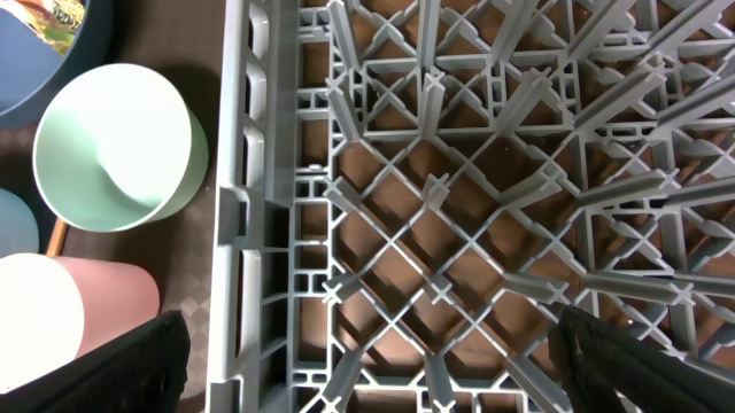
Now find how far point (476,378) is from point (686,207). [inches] About 6.8 in
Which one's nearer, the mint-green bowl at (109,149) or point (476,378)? Point (476,378)
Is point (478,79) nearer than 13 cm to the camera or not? No
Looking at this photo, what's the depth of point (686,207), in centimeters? About 22.9 cm
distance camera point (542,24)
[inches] About 10.3 in
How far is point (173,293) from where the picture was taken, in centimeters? About 28.5 cm
